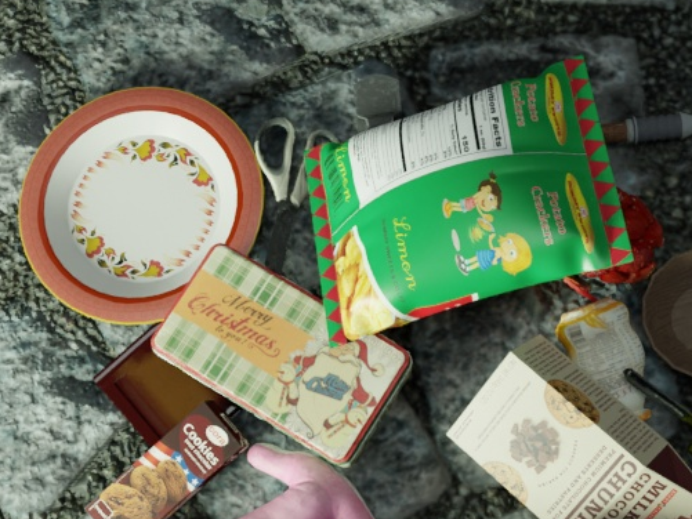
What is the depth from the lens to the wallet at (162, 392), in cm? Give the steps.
Edge pixels: (146, 331), (222, 412)
True size across the view ≈ 10.0 cm
Apparent size = √((222 - 146)² + (412 - 331)²) = 111 px
Focal length ≈ 1270 px
Depth = focal length × true size / apparent size = 1270 × 10.0 / 111 = 114.4 cm
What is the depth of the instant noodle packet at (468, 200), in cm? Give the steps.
Edge pixels: (313, 239), (609, 158)
True size across the view ≈ 25.2 cm
Apparent size = √((609 - 313)² + (239 - 158)²) = 307 px
Depth = focal length × true size / apparent size = 1270 × 25.2 / 307 = 104.2 cm
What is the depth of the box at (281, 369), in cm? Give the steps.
Edge pixels: (184, 292), (381, 413)
True size across the view ≈ 19.7 cm
Apparent size = √((381 - 184)² + (413 - 292)²) = 231 px
Depth = focal length × true size / apparent size = 1270 × 19.7 / 231 = 108.3 cm
